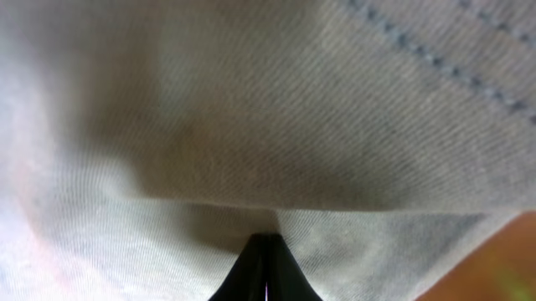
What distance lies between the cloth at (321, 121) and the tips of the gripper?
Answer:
Approx. 0.051 m.
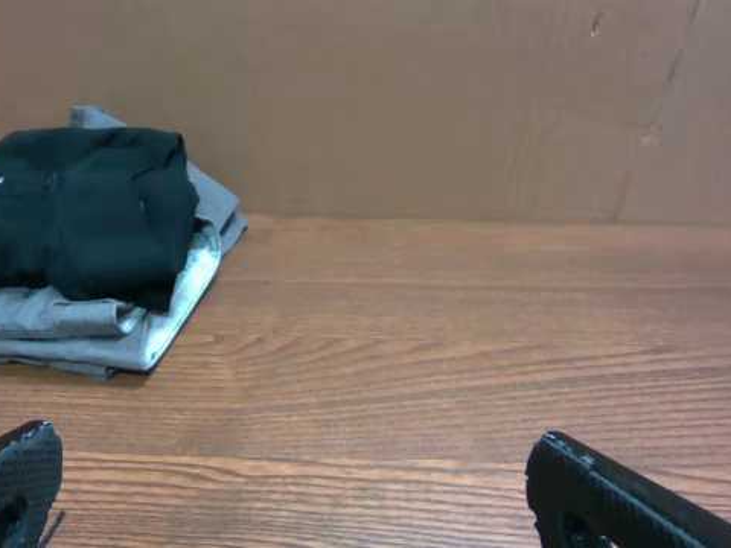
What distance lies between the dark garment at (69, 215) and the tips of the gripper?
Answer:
Approx. 0.339 m.
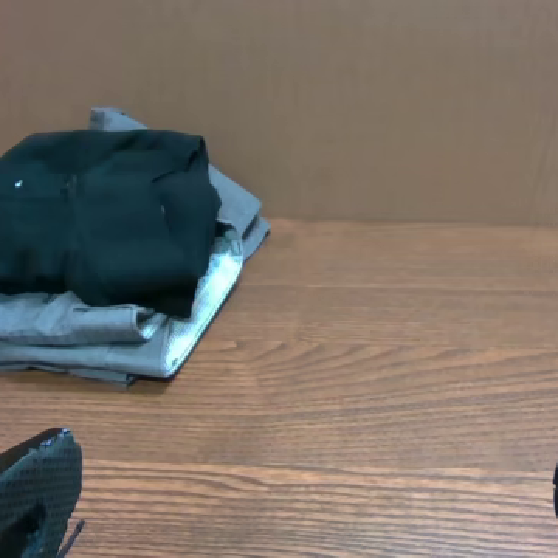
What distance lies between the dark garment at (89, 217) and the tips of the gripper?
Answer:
Approx. 0.340 m.
